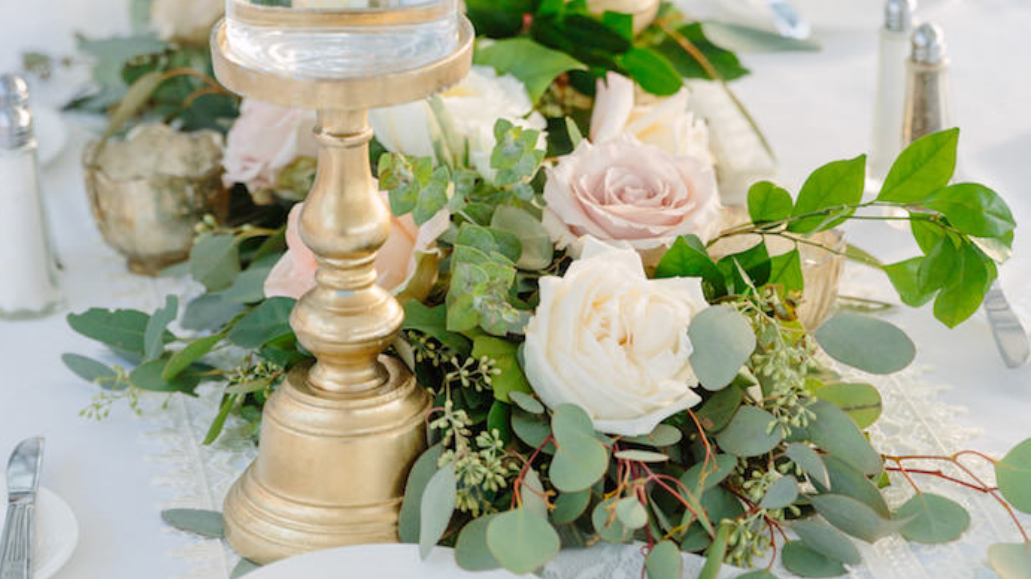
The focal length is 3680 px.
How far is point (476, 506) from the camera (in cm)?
161.2
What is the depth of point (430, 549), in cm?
158.9
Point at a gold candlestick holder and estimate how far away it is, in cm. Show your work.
Position in the image: (343, 332)
Opposite edges: (320, 549), (352, 78)
Span in pixels = √((352 − 320)² + (549 − 78)²) = 472 px
True span ≈ 20.8 cm
Depth = focal length × true span ÷ span in pixels = 3680 × 20.8 ÷ 472 = 162.2 cm
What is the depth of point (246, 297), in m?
1.740
